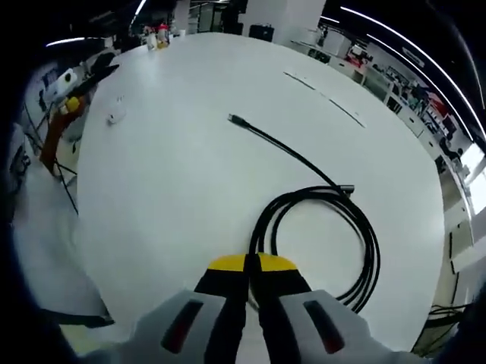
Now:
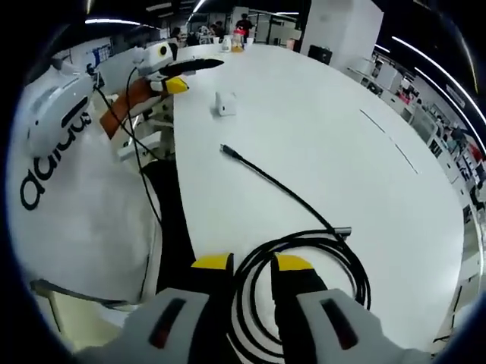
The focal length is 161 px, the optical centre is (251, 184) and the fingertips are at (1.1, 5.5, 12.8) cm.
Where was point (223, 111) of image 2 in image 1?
[113, 119]
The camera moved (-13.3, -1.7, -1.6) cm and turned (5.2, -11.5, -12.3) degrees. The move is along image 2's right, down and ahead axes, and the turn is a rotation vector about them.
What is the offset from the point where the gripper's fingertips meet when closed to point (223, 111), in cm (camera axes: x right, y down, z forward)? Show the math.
In image 1: (113, 119)
Lens distortion: too large to triangulate
Depth by eye ~ 27.2 cm
Right of the camera ~ -5.2 cm
Down from the camera ~ -13.5 cm
Offset = (right, down, depth) - fingertips = (-5.2, -13.5, 27.2) - (1.1, 5.5, 12.8) = (-6.3, -19.0, 14.4) cm
Between the fingers? no
